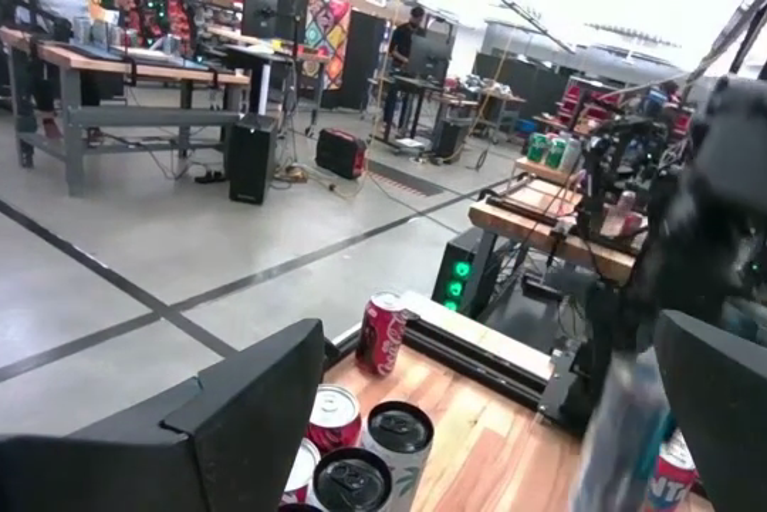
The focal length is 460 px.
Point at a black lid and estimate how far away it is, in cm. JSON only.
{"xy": [401, 428], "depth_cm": 36.4}
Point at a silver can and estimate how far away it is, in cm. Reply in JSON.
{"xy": [632, 420], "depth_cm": 30.3}
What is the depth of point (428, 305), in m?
0.96
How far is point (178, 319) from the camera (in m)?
2.08
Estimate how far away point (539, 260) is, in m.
3.06
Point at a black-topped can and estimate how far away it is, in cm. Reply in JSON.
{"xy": [351, 478], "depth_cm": 31.1}
